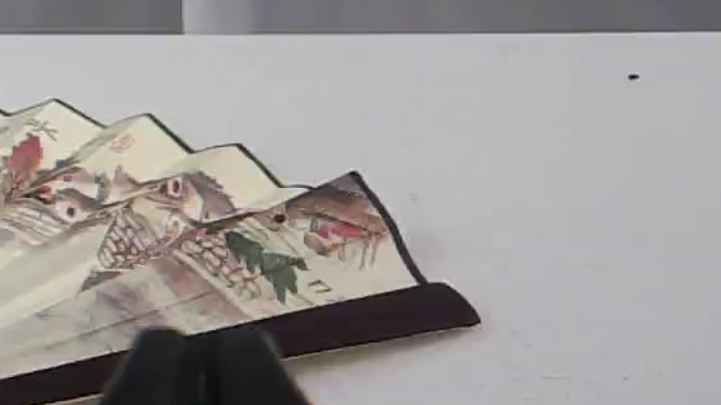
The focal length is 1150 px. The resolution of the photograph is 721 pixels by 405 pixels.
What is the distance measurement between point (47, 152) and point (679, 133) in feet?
1.007

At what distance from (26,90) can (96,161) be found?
104mm

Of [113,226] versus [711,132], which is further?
[711,132]

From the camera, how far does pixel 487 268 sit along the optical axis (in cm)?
48.5

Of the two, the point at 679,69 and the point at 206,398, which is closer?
the point at 206,398

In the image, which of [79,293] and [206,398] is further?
[79,293]

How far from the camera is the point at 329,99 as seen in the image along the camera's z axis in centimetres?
61.0

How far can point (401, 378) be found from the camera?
0.426 meters

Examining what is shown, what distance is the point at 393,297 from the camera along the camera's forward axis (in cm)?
45.8

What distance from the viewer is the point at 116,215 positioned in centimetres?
49.4

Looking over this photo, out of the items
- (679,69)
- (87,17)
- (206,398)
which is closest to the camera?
(206,398)

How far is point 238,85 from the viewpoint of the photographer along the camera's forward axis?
0.620 metres

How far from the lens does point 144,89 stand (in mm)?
615

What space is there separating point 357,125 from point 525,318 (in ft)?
0.542

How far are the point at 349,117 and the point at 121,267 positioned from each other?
17.2 cm

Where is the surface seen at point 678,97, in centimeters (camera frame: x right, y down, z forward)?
(16.0, -5.5, 61.6)

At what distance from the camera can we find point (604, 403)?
1.378 ft

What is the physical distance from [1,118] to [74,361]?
8.53 inches

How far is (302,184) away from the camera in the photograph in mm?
535

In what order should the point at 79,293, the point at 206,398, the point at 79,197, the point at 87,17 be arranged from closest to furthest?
the point at 206,398 → the point at 79,293 → the point at 79,197 → the point at 87,17

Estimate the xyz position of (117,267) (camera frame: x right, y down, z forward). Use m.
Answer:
(-0.099, 0.027, 0.464)

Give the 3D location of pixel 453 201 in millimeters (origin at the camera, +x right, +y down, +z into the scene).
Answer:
(41, -1, 528)

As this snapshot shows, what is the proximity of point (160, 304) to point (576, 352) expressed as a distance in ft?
0.508
